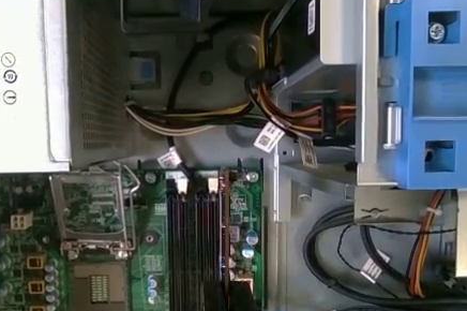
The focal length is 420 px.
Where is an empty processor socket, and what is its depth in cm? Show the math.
Position in the image: (94, 281)
Edge pixels: (71, 289), (127, 289)
Size in pixels = 127 - 71 = 56 px
Real size: about 4.1 cm
Distance = focal length * real size / size in pixels = 420 * 4.1 / 56 = 30.7 cm
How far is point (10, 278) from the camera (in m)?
0.305
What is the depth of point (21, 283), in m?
0.306
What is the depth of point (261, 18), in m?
0.295
